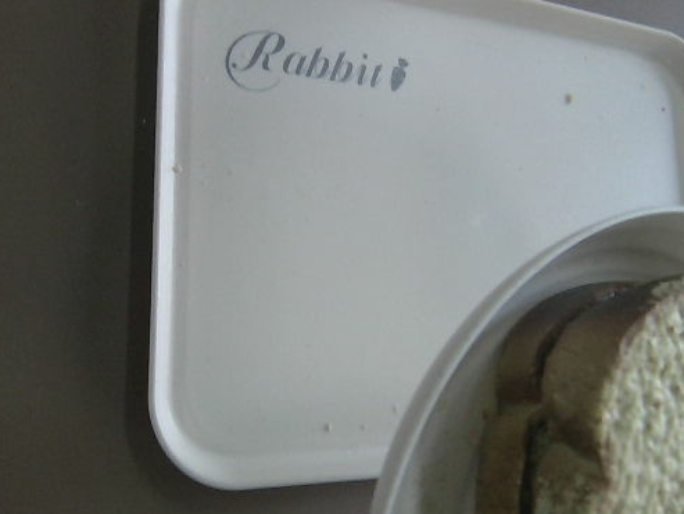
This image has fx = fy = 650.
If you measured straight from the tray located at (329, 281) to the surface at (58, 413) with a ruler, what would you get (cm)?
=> The distance is about 12 cm.
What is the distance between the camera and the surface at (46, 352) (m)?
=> That's 0.23 m.
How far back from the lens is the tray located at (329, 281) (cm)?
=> I'd say 28 cm.
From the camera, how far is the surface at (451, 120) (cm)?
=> 31 cm or so.
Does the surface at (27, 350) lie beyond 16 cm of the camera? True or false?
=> true
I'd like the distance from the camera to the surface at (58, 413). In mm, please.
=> Maybe 229 mm.
